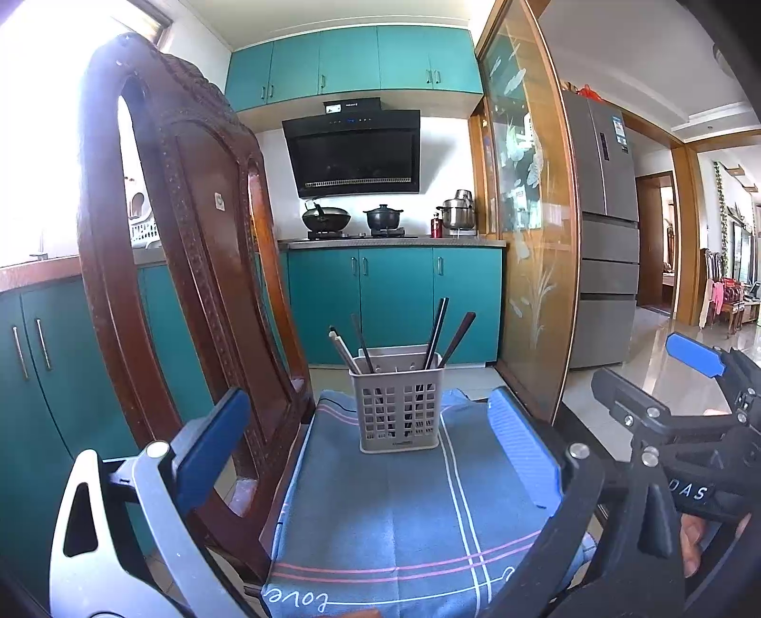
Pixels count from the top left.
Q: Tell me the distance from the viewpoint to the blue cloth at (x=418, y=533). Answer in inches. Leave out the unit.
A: 10.8
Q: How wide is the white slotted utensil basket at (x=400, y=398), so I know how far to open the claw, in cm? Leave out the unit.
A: 12.8
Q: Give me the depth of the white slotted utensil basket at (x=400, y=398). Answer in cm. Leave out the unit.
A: 41.8
